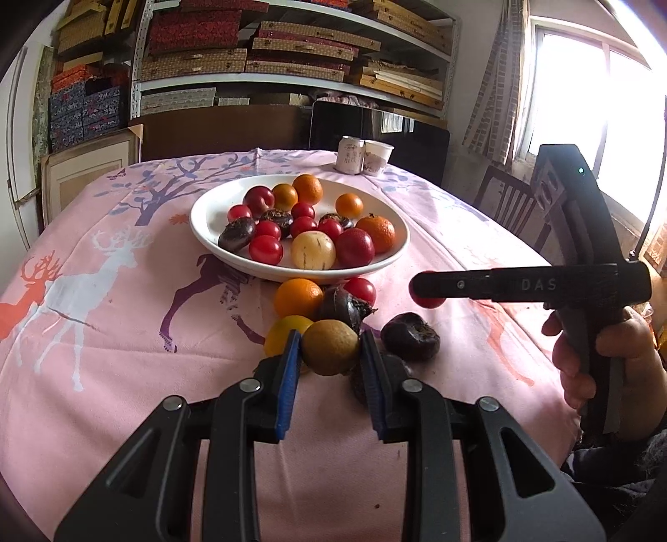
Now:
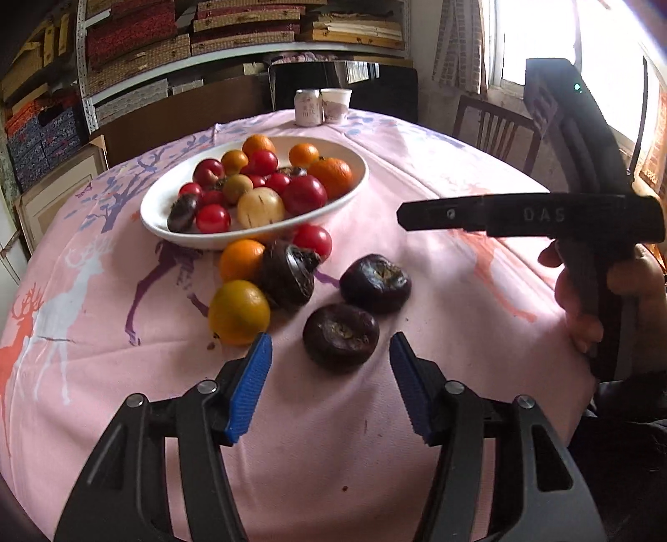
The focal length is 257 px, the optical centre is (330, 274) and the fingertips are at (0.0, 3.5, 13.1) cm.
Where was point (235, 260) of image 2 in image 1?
[293, 296]
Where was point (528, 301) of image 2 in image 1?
[529, 368]
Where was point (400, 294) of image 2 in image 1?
[431, 350]
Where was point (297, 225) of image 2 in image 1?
[349, 275]
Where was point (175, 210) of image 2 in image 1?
[230, 230]
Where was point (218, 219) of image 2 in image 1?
[273, 251]
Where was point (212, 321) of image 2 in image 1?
[268, 350]
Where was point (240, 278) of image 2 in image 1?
[300, 314]
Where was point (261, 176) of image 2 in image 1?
[311, 218]
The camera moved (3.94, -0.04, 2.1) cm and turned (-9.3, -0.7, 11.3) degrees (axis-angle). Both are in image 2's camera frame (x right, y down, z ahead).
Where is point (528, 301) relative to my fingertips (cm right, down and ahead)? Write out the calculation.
In image 1: (529, 368)
Lens distortion: too large to triangulate
Depth by eye ≈ 15.4 cm
Right of the camera ≈ 15.4 cm
Down from the camera ≈ 2.1 cm
Offset = (right, down, depth) - fingertips = (15.4, 2.1, 15.4) - (0.0, 3.5, 13.1) = (15.4, -1.4, 2.3) cm
Between the fingers? no
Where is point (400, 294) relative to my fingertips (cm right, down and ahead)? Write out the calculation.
In image 1: (431, 350)
Lens distortion: too large to triangulate
Depth by eye ≈ 15.7 cm
Right of the camera = (x - centre x) · depth / focal length = (400 - 330) · 15.7 / 257 = 4.3 cm
Down from the camera = (y - centre y) · depth / focal length = (294 - 274) · 15.7 / 257 = 1.2 cm
Offset = (right, down, depth) - fingertips = (4.3, 1.2, 15.7) - (0.0, 3.5, 13.1) = (4.3, -2.3, 2.6) cm
Between the fingers? no
